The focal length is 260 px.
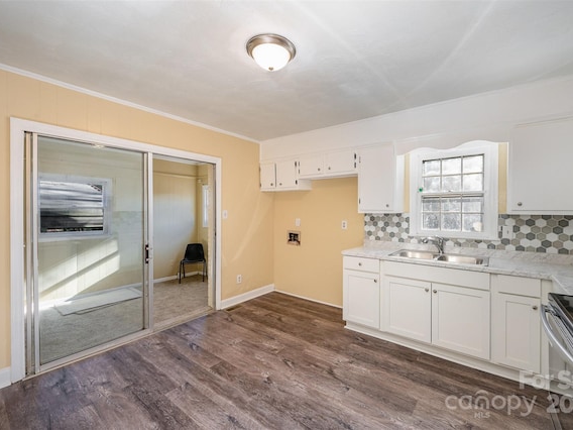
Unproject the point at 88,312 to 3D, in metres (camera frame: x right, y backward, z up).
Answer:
(-2.00, -2.80, -0.99)

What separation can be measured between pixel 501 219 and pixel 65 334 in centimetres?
443

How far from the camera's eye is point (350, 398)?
1980 mm

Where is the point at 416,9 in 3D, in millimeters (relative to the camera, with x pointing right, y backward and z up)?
(728, -1441, 1146)

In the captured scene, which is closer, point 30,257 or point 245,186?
point 30,257

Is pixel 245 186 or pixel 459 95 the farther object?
pixel 245 186

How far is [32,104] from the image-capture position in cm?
235

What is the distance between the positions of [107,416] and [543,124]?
13.4 feet

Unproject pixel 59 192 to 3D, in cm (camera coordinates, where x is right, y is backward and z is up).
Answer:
(-206, -254, 21)

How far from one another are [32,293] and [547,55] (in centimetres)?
446

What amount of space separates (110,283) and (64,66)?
203cm

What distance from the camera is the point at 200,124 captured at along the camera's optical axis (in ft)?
11.5

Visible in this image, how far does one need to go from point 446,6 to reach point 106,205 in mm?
3243

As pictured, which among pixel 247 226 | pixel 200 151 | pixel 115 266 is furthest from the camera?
pixel 247 226

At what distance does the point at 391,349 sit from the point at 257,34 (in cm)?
298

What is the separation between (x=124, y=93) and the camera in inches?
104

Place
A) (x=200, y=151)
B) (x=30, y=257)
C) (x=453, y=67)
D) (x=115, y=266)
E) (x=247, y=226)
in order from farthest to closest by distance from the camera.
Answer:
(x=247, y=226)
(x=200, y=151)
(x=115, y=266)
(x=30, y=257)
(x=453, y=67)

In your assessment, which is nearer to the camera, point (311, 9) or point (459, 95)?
point (311, 9)

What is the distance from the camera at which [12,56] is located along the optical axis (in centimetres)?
207

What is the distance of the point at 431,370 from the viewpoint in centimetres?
228

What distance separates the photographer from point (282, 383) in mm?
2177

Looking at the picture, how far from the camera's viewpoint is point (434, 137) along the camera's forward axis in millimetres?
2692

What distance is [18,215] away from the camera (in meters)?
2.29
